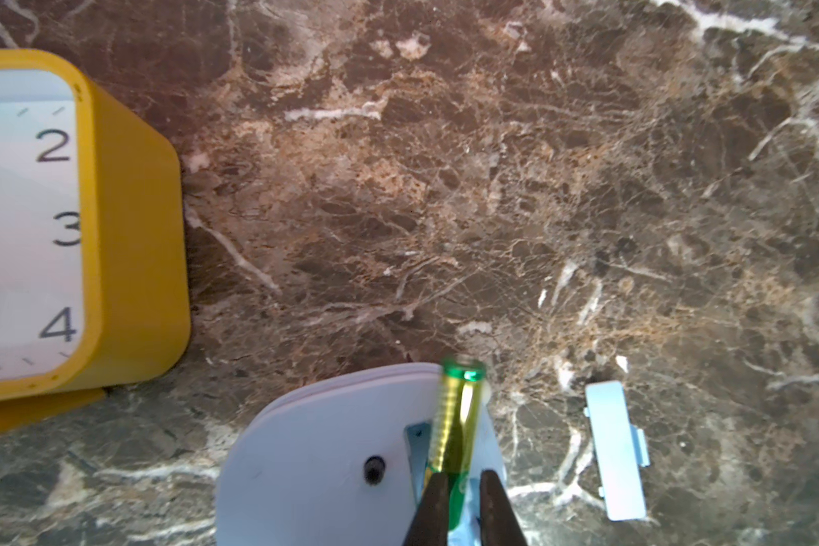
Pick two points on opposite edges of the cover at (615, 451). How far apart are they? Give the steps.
Physical size ≈ 2.3 cm
Edge pixels: (595, 455), (647, 446)
Size in pixels = √((647 - 595)² + (455 - 446)²) = 53 px
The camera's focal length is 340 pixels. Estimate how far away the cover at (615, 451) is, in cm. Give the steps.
Depth = focal length · physical size / size in pixels = 340 · 2.3 / 53 = 14.8 cm
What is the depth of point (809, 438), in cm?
18.1
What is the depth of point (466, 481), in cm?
10.2
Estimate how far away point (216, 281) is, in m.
0.143
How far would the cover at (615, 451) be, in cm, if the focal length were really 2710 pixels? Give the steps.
Depth = focal length · physical size / size in pixels = 2710 · 2.3 / 53 = 117.6 cm
